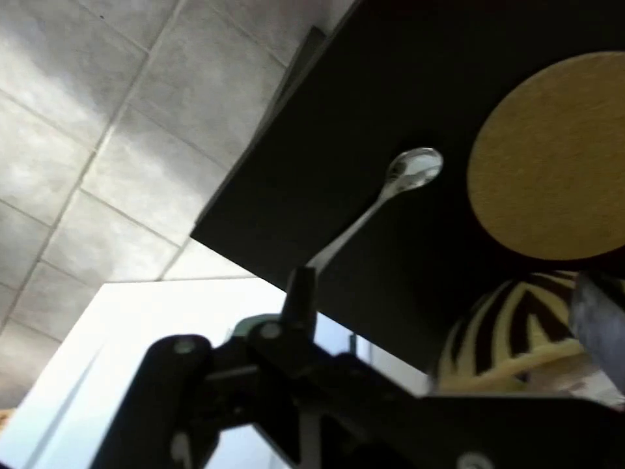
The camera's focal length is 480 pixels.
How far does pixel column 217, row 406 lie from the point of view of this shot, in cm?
roughly 11.4 centimeters
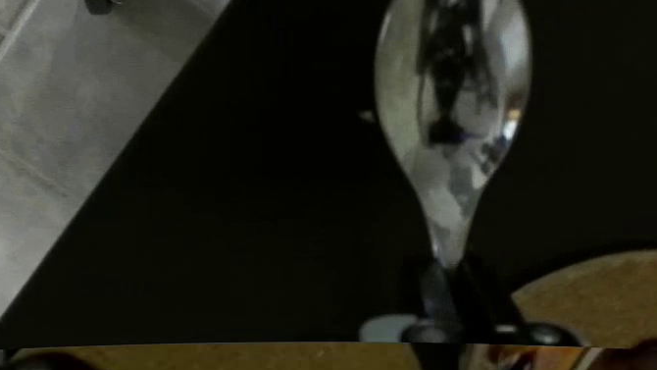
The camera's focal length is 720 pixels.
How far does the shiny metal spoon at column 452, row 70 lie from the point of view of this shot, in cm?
roughly 15.9 centimeters
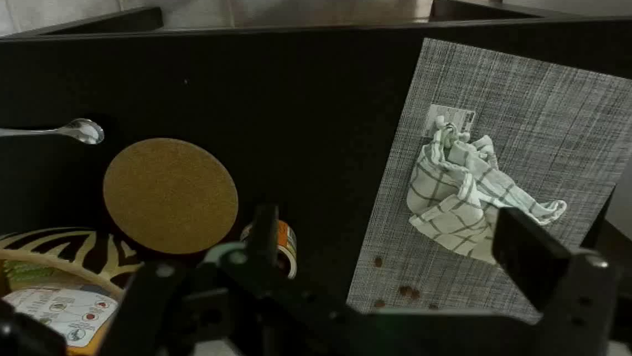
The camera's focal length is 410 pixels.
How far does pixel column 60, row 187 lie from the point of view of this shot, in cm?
roughly 55.3 centimeters
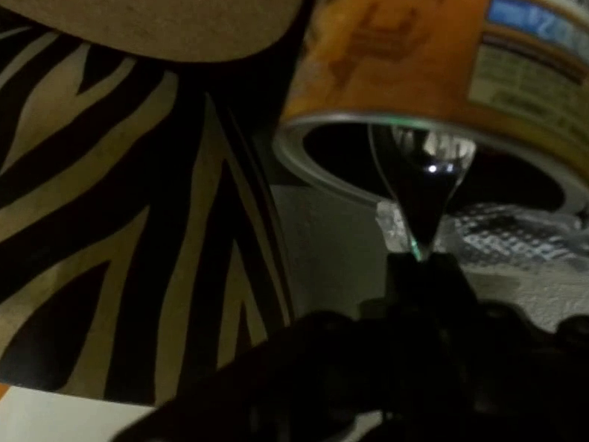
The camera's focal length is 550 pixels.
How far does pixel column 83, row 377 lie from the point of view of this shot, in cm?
roughly 19.6 centimeters
